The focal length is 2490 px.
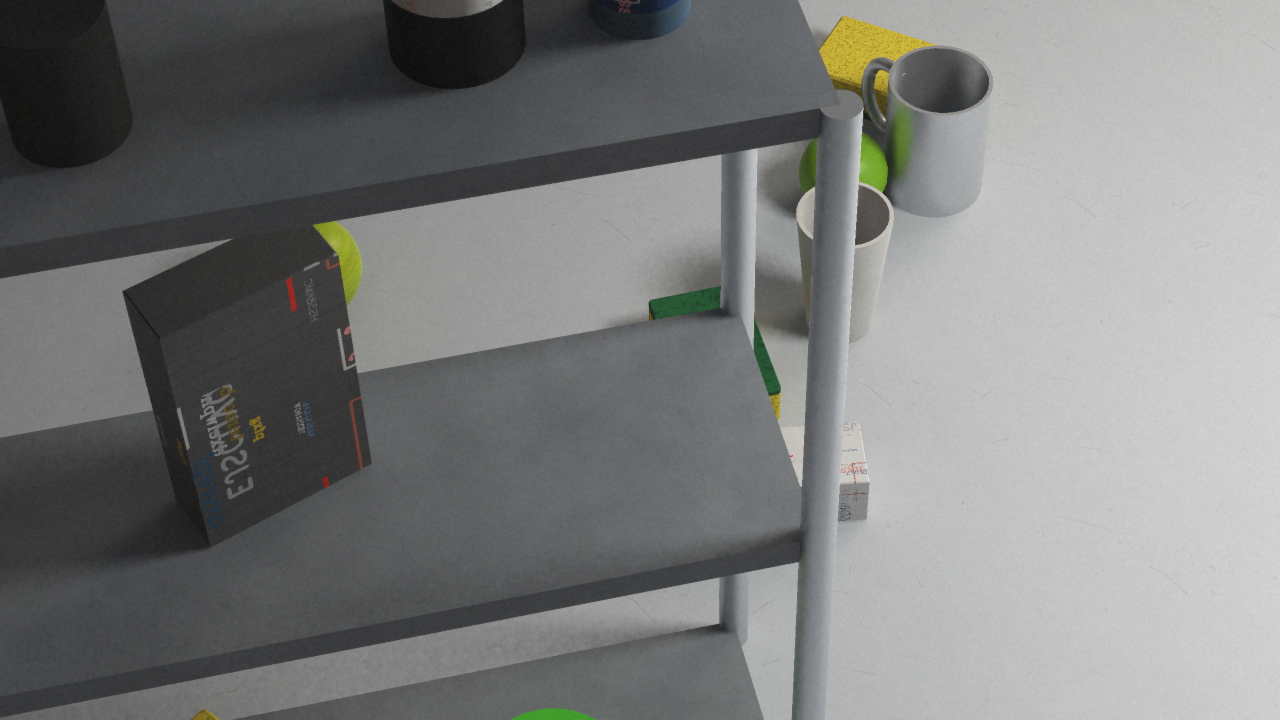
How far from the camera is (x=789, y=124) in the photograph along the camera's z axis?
1060 mm

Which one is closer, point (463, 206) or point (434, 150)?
point (434, 150)

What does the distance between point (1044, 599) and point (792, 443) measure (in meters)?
0.197

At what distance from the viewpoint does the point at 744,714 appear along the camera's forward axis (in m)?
1.572

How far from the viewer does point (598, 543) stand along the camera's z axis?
4.216 feet

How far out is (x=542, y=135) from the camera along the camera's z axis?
3.443 ft

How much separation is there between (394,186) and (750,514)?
1.119 feet

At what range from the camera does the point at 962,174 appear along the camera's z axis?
185.8cm

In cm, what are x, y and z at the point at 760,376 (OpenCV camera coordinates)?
(6.6, 0.9, 135.9)

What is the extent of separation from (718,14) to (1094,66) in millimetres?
958

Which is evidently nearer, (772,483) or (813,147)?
(772,483)

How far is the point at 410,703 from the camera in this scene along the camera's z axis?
158.3cm

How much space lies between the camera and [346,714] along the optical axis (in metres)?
1.578

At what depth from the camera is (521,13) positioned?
1070 millimetres

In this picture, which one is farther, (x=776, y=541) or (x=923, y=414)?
(x=923, y=414)

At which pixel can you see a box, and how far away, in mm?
(251, 377), 1222 mm

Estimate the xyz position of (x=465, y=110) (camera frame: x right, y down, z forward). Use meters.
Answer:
(-0.074, -0.106, 1.061)

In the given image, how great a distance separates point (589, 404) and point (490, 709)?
12.24 inches
